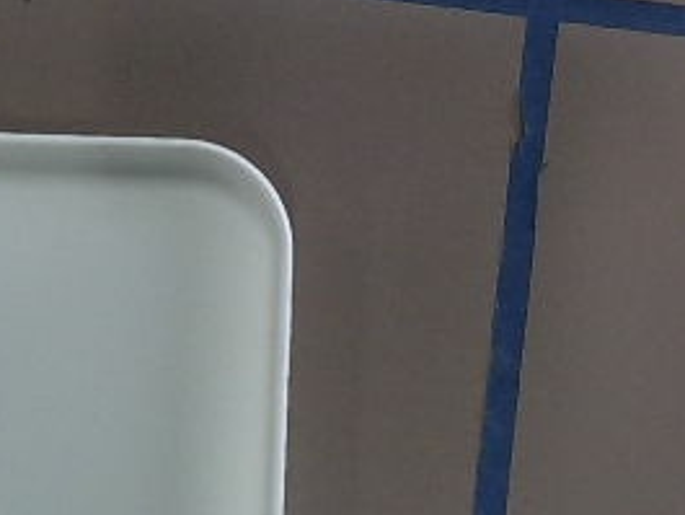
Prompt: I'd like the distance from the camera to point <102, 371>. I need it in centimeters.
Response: roughly 36.3 centimeters

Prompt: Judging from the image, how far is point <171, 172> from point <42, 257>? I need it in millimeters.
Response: roughly 47 millimeters

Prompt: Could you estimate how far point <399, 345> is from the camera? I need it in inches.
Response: roughly 14.5 inches

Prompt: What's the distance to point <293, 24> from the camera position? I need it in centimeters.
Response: roughly 36.7 centimeters

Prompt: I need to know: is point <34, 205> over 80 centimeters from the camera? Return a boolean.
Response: false

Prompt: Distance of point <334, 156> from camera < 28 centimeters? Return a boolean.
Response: false

